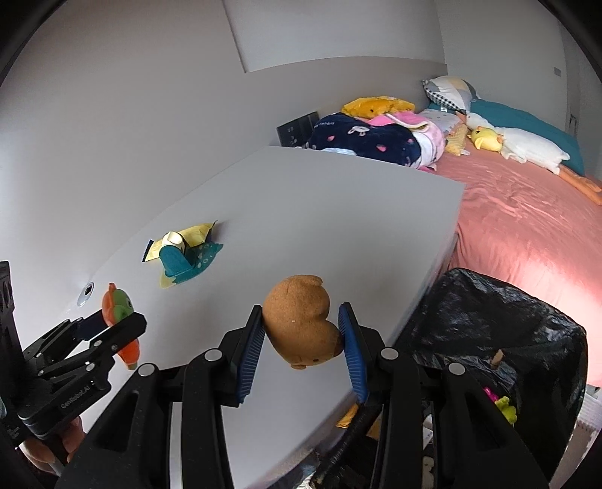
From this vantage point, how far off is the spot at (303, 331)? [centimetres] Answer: 9.9
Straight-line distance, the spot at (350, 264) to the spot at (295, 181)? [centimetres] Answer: 21.4
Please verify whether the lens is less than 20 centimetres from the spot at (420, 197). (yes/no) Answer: No.
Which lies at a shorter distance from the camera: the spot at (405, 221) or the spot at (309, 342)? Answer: spot at (309, 342)
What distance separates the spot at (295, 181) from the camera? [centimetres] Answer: 39.0
